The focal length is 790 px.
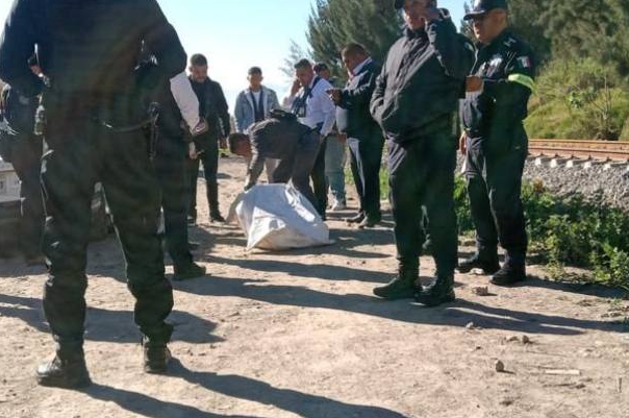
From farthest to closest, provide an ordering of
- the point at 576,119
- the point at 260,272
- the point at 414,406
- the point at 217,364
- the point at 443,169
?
the point at 576,119, the point at 260,272, the point at 443,169, the point at 217,364, the point at 414,406

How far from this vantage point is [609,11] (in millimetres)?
26883

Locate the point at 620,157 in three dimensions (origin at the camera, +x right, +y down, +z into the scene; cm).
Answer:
(495, -83, 1277)

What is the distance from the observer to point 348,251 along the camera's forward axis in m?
7.44

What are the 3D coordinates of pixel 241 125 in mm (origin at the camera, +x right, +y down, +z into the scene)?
(-1000, -1135, 10824)

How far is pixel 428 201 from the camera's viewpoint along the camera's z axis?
5.34m

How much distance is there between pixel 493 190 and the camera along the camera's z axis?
580 cm

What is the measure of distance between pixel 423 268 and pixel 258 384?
9.57 feet

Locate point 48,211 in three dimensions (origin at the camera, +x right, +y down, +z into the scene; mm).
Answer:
(-1295, 10, 3884)

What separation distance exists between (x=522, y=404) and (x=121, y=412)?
5.92 feet

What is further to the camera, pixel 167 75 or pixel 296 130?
pixel 296 130

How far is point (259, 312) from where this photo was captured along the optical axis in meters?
5.32

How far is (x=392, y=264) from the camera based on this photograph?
6.82m

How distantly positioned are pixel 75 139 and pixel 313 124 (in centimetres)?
575

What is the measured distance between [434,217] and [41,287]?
3222 millimetres

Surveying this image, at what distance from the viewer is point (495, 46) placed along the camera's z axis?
581cm

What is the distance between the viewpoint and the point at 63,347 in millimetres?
3898

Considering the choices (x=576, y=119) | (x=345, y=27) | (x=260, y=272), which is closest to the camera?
(x=260, y=272)

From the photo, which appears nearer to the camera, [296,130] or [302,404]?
[302,404]

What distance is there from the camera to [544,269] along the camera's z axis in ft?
20.6

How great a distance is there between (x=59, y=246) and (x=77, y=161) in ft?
1.38

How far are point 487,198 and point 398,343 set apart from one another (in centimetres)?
212

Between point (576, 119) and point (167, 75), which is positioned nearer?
point (167, 75)
